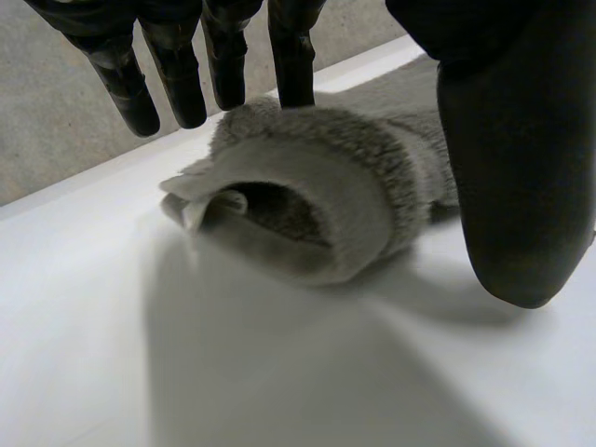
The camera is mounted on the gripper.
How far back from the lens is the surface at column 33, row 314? 7.2 inches
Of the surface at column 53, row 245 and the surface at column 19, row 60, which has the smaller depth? the surface at column 53, row 245
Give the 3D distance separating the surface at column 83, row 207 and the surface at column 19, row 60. 12.2 inches
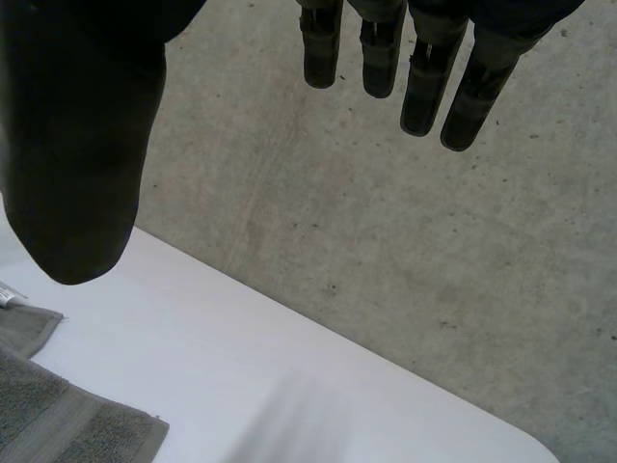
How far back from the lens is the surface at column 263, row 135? 27.9 inches
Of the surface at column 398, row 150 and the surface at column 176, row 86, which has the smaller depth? the surface at column 398, row 150
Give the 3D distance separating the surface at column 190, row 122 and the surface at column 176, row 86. 3.0 inches
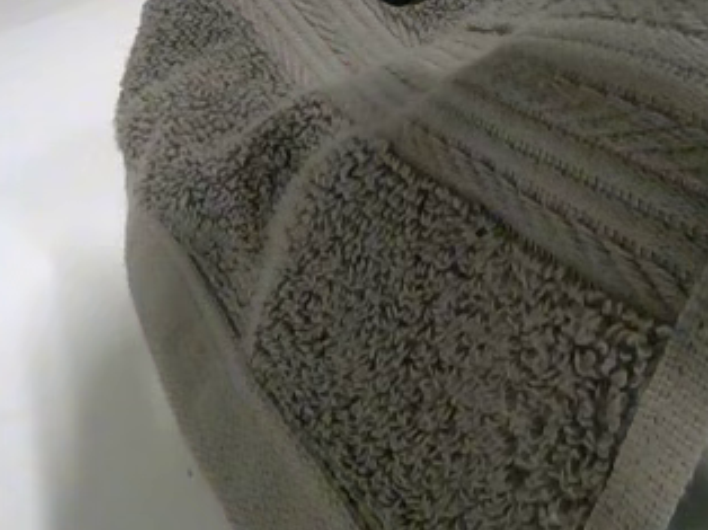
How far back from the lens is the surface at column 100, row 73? 15.6 inches
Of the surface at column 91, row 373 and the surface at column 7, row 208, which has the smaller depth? the surface at column 91, row 373
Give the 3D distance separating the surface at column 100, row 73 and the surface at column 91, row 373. 9.0 inches
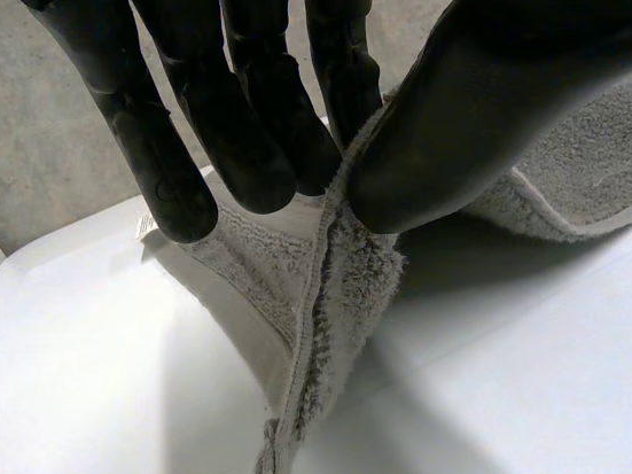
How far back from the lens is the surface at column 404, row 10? 26.6 inches
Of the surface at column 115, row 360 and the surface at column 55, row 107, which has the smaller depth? the surface at column 115, row 360
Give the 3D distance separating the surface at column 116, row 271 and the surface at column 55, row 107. 12.8 inches
